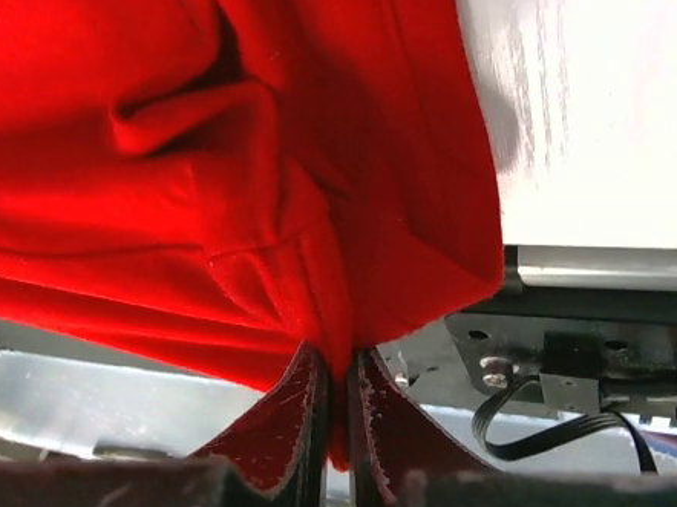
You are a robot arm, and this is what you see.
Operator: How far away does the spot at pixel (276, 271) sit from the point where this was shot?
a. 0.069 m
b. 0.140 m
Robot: b.
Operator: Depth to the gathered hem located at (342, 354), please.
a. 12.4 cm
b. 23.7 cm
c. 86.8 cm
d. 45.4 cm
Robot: a.
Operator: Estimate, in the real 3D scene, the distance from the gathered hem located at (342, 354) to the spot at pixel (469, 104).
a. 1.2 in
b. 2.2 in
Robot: b.
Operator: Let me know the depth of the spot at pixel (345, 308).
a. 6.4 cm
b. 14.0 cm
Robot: b.
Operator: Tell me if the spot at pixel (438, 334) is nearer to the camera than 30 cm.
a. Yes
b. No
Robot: a.
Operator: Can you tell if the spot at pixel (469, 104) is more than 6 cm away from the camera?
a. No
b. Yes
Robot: b.
